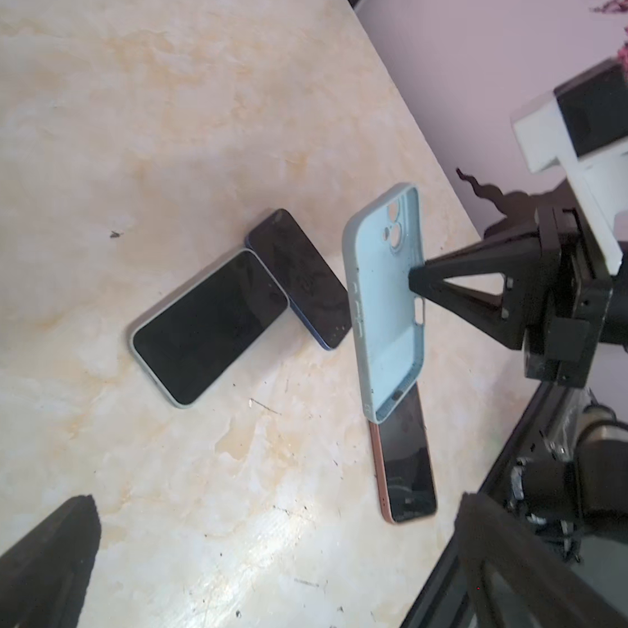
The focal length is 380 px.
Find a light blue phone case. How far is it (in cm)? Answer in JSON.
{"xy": [383, 238], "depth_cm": 23.9}
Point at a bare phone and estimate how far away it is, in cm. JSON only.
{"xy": [398, 437], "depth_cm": 40.4}
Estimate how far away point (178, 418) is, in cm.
30.3
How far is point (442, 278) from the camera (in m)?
0.256
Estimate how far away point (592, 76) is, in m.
0.172
